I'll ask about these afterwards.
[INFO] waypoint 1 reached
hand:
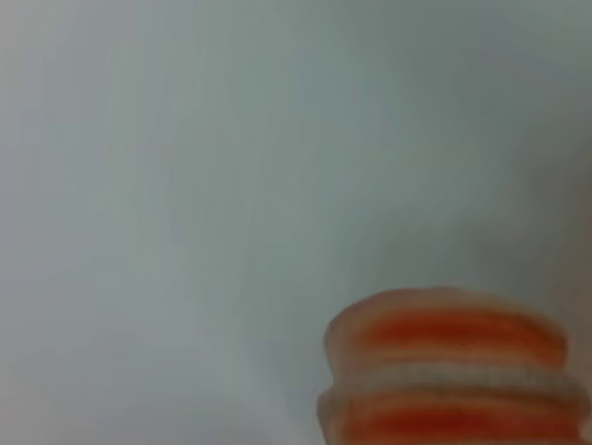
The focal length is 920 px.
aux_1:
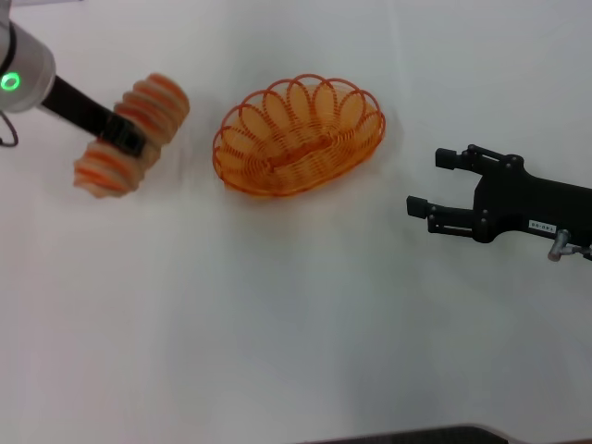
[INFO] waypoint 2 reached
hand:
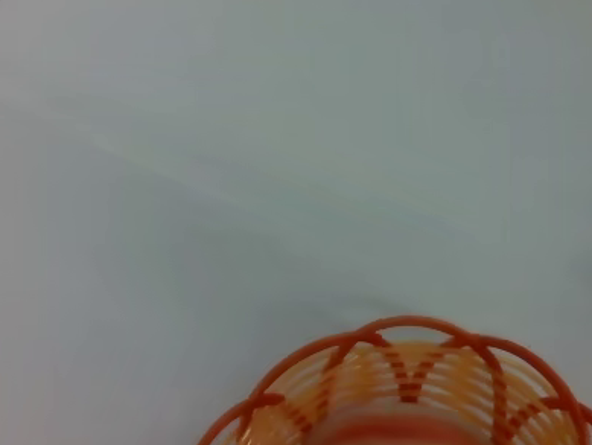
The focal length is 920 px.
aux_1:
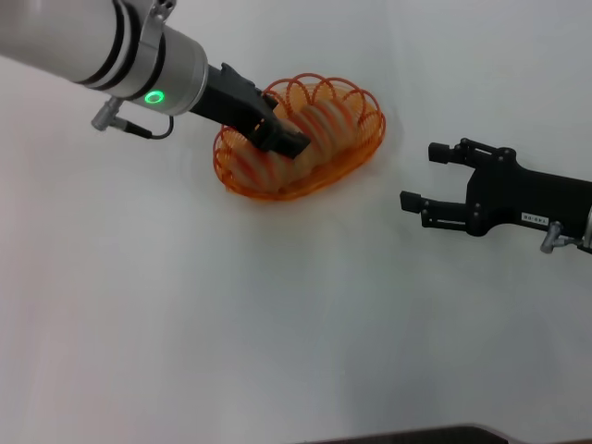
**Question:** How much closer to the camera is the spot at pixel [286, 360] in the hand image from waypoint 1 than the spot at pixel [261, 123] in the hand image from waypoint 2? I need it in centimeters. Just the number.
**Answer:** 10.8

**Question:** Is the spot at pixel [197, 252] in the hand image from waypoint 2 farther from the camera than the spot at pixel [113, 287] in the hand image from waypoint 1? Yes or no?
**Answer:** Yes

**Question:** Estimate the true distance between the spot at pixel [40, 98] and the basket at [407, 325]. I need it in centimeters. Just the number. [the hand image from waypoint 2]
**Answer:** 18.7

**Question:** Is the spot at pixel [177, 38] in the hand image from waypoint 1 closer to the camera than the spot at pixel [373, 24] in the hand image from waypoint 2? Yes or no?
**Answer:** Yes

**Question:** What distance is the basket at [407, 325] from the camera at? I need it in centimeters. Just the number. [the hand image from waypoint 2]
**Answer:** 33.3

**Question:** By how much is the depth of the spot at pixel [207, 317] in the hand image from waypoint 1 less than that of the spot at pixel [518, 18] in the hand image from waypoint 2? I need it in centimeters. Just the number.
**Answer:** 15.4

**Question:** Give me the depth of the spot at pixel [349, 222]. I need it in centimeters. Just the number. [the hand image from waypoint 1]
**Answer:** 30.7

